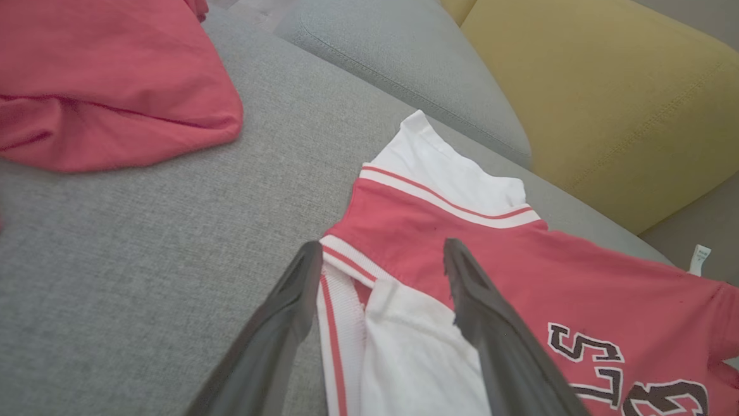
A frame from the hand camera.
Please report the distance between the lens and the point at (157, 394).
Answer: 98 mm
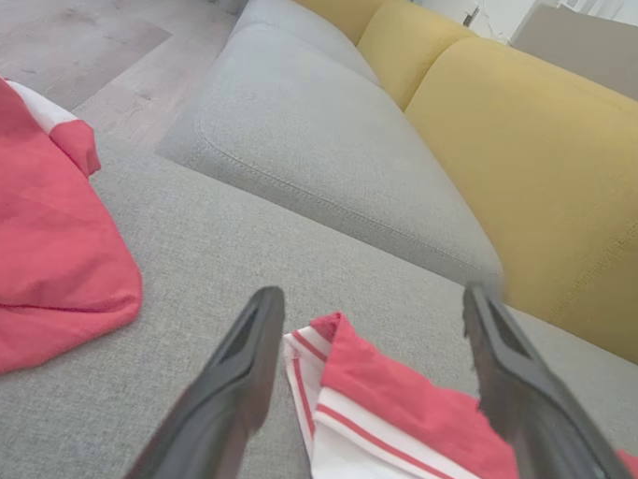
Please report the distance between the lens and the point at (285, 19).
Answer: 1837 mm
